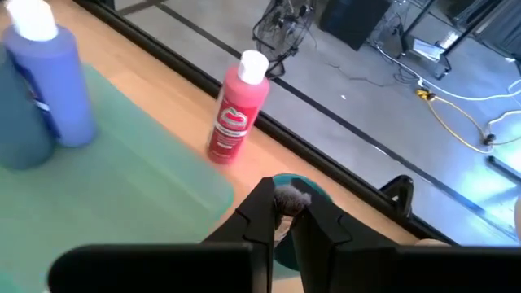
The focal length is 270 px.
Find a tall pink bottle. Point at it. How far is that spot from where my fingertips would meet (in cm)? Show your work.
Where the fingertips would meet: pixel (285, 189), depth: about 10.9 cm
Tall pink bottle: pixel (245, 89), depth: about 27.0 cm
Ahead = object depth - fingertip depth = 27.0 - 10.9 = 16.1 cm
Right of the fingertips: about -2.5 cm
Down from the fingertips: about -7.4 cm
Distance = sqrt(ahead^2 + right^2 + down^2) = sqrt(16.1^2 + (-2.5)^2 + (-7.4)^2) = 17.9 cm
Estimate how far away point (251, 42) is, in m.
2.07
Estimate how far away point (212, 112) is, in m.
0.42
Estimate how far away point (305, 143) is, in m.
0.42
